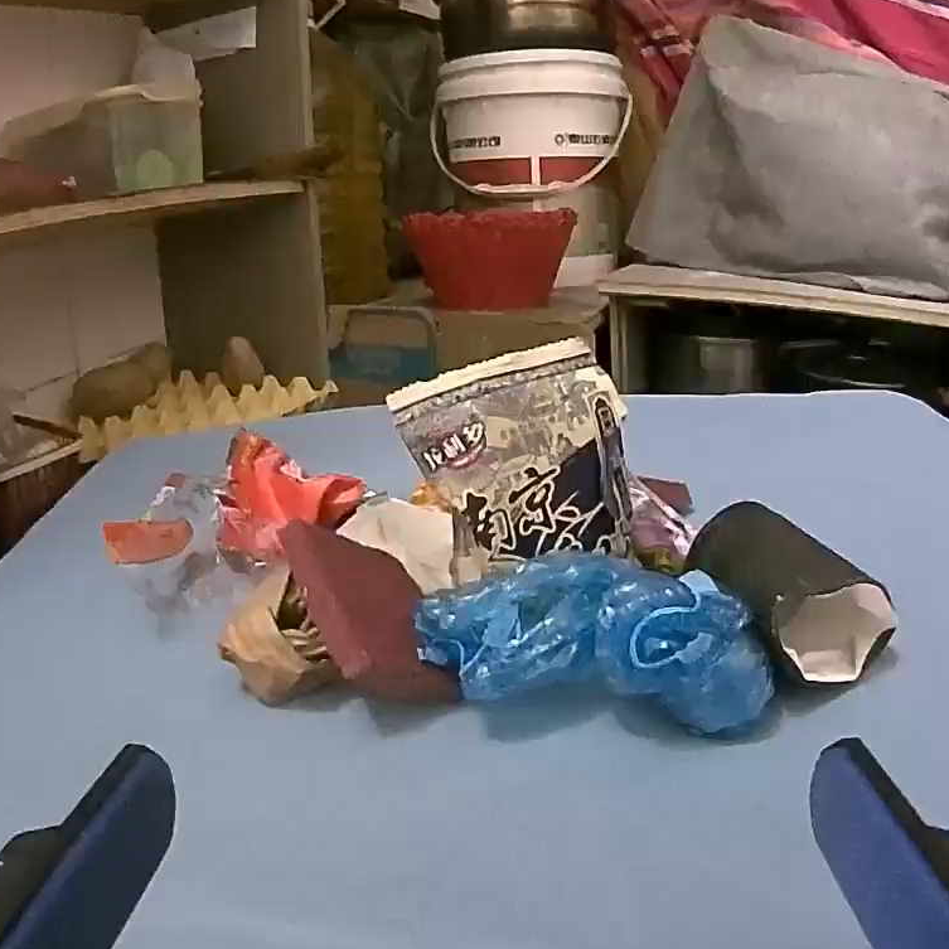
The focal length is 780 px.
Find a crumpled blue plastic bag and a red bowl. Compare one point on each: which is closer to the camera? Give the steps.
Crumpled blue plastic bag: pixel (603, 640), depth ~ 26.1 cm
Red bowl: pixel (489, 256), depth ~ 92.4 cm
Compare the depths: 26.1 < 92.4
Answer: crumpled blue plastic bag
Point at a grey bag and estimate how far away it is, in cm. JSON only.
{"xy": [804, 161], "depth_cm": 86.9}
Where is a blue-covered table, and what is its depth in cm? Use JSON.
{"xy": [489, 930], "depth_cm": 20.2}
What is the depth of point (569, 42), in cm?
97.7
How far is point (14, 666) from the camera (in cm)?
32.8
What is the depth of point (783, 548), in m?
0.286
